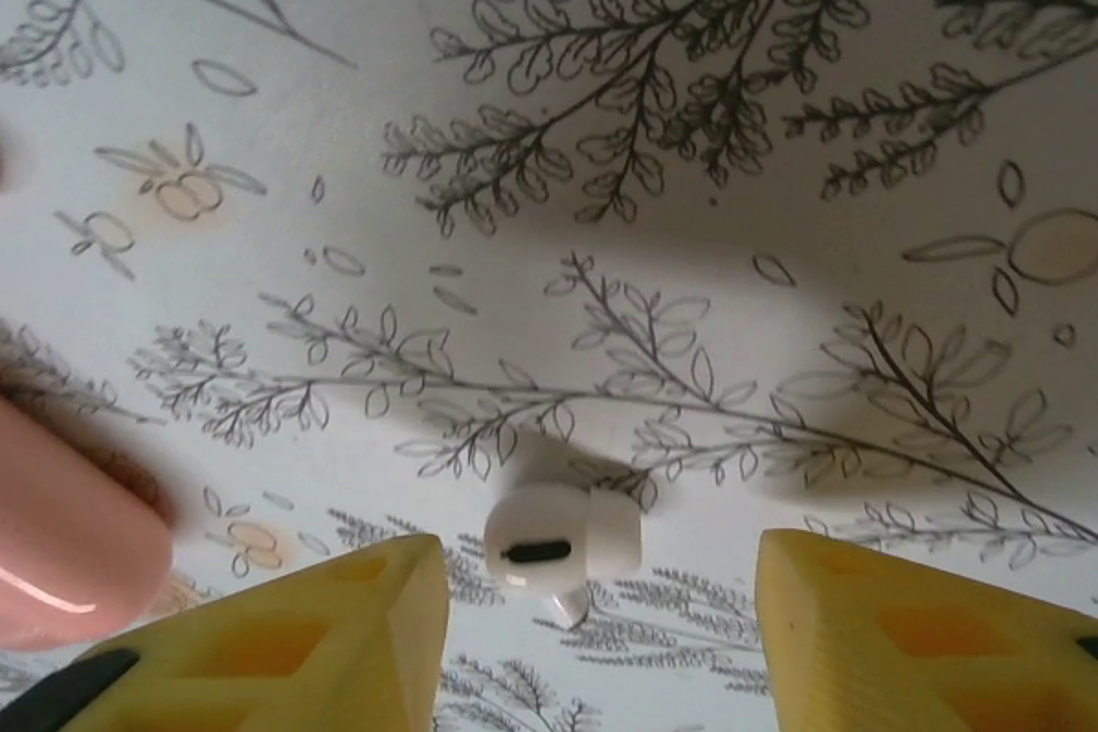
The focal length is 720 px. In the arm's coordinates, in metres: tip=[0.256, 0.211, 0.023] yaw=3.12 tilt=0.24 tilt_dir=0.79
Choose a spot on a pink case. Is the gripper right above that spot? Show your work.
Pink case: pixel (83, 547)
Going straight down, the gripper lands at: (608, 524)
Gap right in the image ≈ -0.081 m
Gap up in the image ≈ -0.012 m
Image right, in the arm's axes = (cos(yaw), sin(yaw)) = (cos(3.12), sin(3.12)) = (-1.000, 0.022)
Image up, in the arm's axes = (-sin(yaw), cos(yaw)) = (-0.022, -1.000)
Move = gap right × image right + gap up × image up = -0.081 × (-1.000, 0.022) + (-0.012) × (-0.022, -1.000) = (0.081, 0.010) m
Goal = tip + move = (0.256, 0.211) + (0.081, 0.010) = (0.337, 0.221) m
Distance to move = √(0.081² + 0.010²) = 0.082 m
Lined up (within 0.02 m)? 0.082 ≥ 0.02, so no
